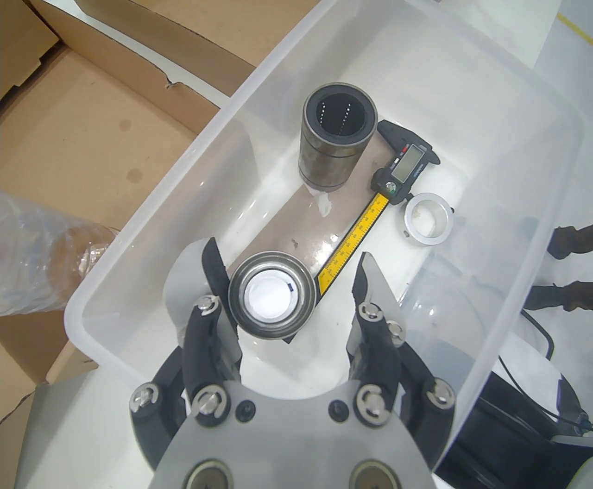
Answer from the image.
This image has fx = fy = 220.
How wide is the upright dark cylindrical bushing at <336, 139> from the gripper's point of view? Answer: 4.6 centimeters
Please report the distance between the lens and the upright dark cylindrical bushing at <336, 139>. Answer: 14.5 centimeters
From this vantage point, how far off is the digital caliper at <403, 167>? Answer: 20.4 centimeters
